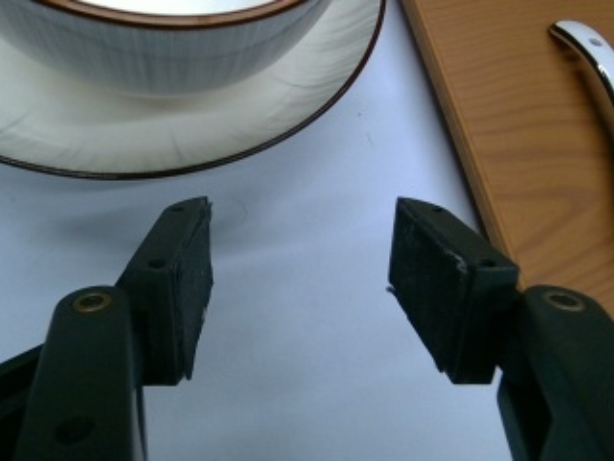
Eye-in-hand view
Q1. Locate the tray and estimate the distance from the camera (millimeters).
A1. (530, 145), 183 mm

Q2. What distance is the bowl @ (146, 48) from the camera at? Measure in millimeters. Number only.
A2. 80

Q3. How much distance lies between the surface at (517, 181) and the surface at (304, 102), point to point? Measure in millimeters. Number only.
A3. 96

